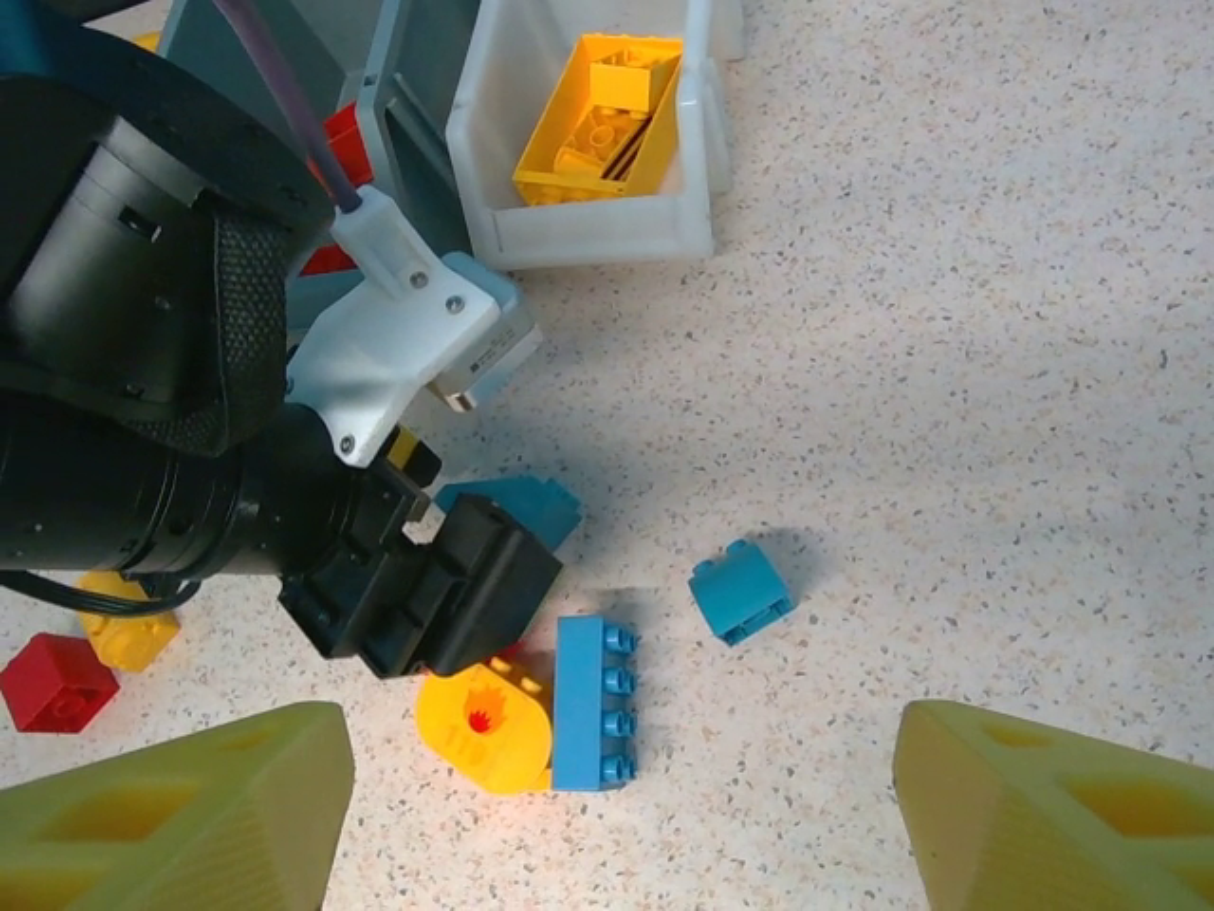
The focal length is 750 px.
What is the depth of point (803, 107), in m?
0.382
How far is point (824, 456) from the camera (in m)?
0.315
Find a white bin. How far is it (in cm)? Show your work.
Pixel: (524, 38)
Opposite edges: (446, 134), (727, 134)
Span in the image = 727 - 446 = 281 px
Real span: about 12.8 cm
Distance from the camera = focal length * real span / span in the image = 750 * 12.8 / 281 = 34.2 cm
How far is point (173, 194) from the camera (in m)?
0.137
